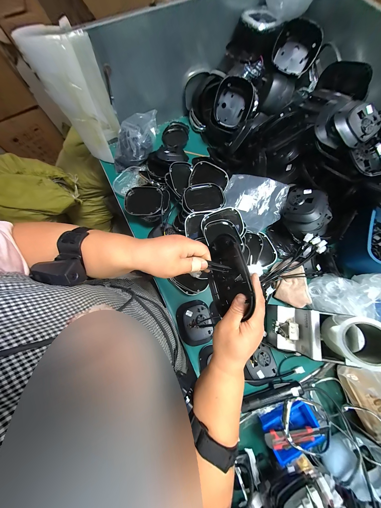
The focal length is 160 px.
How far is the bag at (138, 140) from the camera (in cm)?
68.0
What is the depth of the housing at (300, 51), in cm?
57.8
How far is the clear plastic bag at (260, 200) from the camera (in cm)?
61.1
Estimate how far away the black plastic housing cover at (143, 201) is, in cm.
61.1
